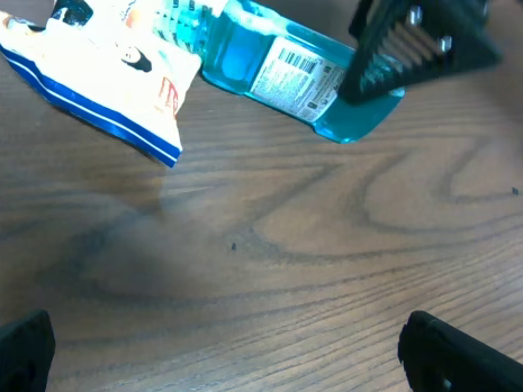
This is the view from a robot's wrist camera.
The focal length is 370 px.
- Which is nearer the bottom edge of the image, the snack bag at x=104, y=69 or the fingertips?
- the fingertips
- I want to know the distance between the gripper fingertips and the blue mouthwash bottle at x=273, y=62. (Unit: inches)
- 8.3 in
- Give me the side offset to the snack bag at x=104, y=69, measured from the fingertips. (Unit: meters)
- 0.063 m left
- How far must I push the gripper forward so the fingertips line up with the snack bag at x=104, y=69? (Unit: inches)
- 5.1 in
